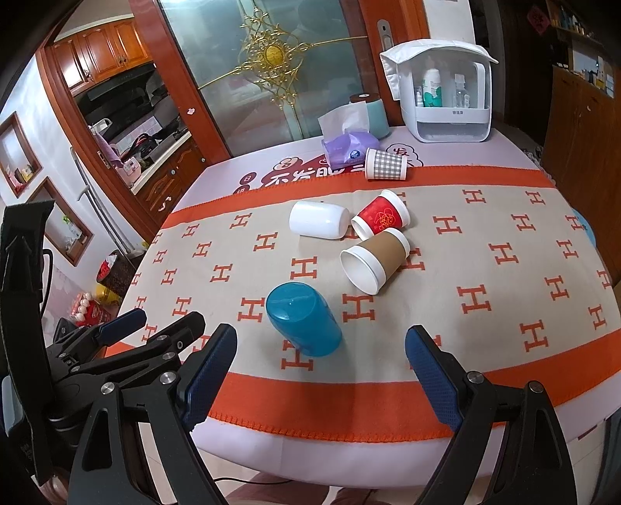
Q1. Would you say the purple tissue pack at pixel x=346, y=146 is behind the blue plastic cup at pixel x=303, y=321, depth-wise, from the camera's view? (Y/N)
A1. Y

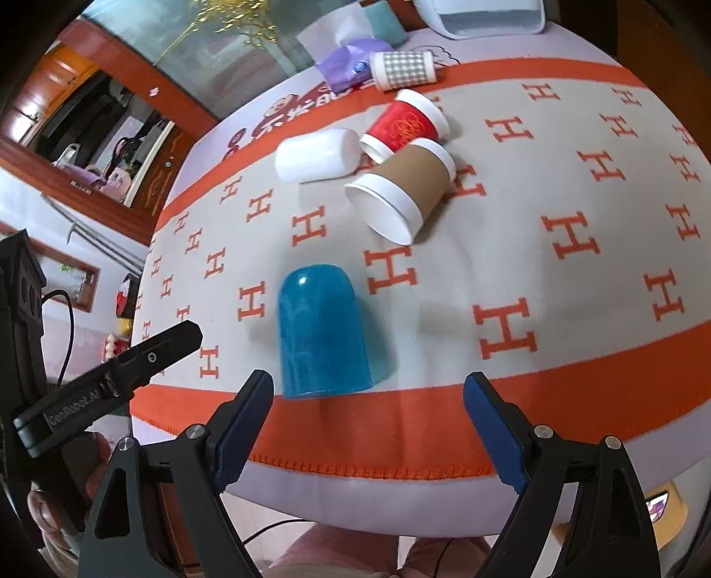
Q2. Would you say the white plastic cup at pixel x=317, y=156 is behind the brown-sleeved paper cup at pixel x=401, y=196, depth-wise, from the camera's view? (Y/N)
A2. Y

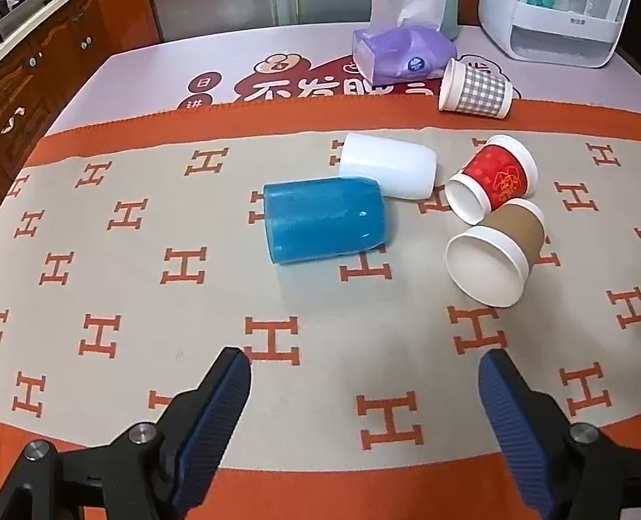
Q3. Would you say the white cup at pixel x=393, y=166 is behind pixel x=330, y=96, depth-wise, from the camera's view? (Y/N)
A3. N

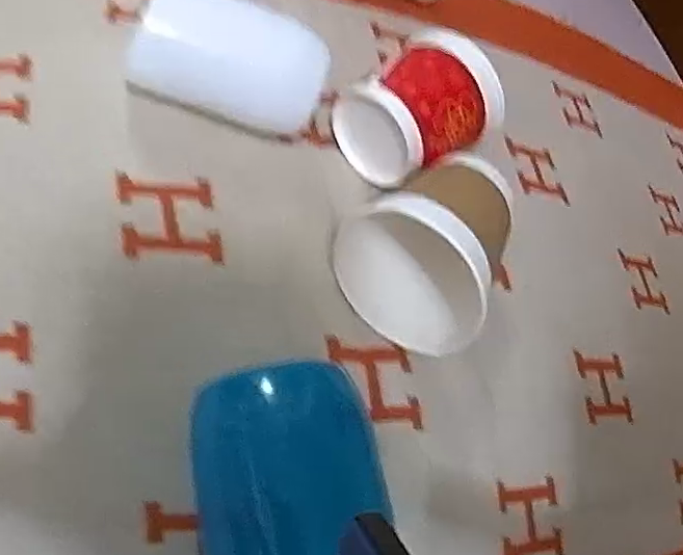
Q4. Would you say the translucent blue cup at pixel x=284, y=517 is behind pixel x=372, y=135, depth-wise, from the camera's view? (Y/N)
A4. N

